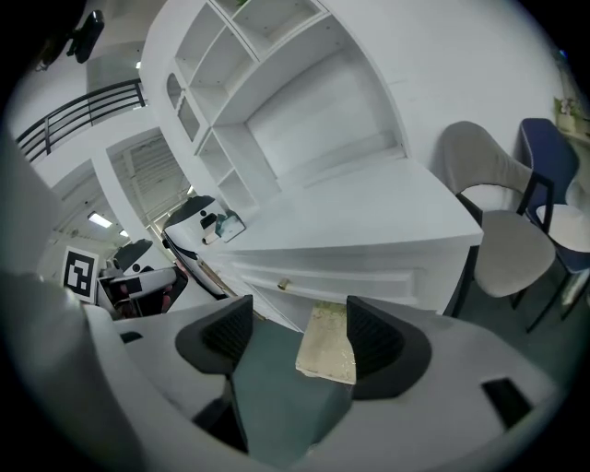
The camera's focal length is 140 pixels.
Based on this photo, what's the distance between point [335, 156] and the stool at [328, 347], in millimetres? The vector from point [335, 156] to the stool at [328, 347] has a length of 773 mm.
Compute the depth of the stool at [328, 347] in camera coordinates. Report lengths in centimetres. The stool at [328, 347] lies at roughly 31.7 cm from the camera.
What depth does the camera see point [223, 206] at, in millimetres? The z-distance from the camera to point [223, 206] is 1359 mm.
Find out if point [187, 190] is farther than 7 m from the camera No
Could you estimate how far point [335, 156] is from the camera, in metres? Along the camera's viewing axis, point [335, 156] is 0.633 m out.
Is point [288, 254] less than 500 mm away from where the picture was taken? Yes
